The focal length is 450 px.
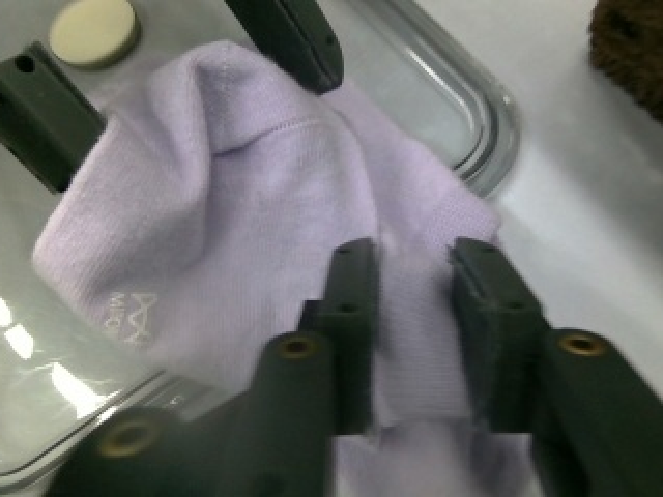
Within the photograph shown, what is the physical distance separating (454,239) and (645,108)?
0.289ft

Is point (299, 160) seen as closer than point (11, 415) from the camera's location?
Yes

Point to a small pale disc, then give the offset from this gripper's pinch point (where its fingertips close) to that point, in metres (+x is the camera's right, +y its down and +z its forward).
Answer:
(92, 30), offset (-0.114, -0.093, 0.075)

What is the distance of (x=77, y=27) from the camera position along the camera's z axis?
188mm

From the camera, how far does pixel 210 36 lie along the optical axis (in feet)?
0.586

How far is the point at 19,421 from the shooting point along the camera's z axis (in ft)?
0.457

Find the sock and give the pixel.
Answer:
(206, 208)

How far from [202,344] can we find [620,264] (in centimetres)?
11.1

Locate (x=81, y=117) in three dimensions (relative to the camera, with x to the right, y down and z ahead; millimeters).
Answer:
(-41, -22, 77)

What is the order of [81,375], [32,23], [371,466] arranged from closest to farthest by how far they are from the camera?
[371,466]
[81,375]
[32,23]

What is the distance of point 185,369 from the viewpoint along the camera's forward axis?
93 millimetres

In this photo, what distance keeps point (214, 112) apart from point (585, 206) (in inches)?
4.14

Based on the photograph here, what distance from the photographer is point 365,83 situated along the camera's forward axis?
15.7 centimetres

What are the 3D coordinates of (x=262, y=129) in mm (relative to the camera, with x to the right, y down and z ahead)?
(-14, -25, 94)

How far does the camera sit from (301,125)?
3.72 inches

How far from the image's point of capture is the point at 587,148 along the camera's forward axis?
0.133 metres

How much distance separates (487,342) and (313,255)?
1.62 inches

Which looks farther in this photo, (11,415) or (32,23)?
(32,23)

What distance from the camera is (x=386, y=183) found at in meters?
0.105
